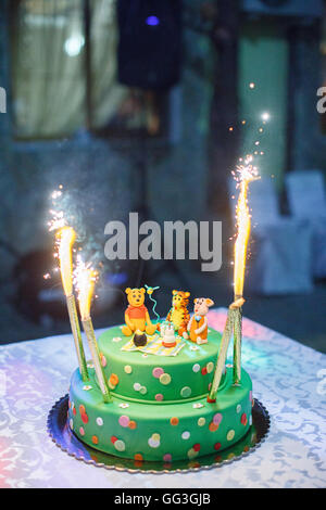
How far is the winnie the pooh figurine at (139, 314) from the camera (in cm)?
222.9
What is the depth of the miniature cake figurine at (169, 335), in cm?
209.0
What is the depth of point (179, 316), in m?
2.25
